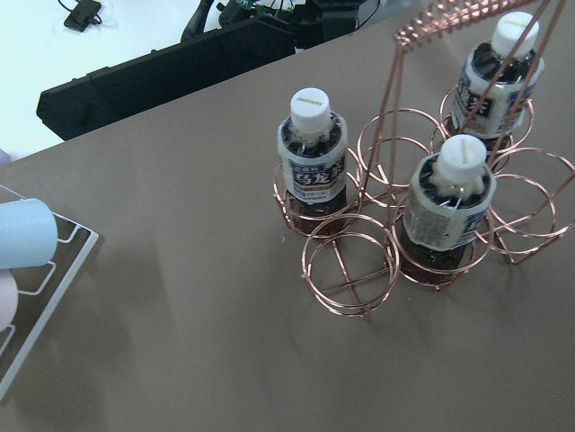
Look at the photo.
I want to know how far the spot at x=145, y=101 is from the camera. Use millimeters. 641 millimeters
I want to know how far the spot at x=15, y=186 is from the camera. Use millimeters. 590 millimeters
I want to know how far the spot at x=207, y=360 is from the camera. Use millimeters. 472 millimeters
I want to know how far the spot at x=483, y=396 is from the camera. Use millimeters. 424 millimeters
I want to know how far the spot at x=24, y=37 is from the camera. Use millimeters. 826 millimeters
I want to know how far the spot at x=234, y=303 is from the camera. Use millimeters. 491 millimeters
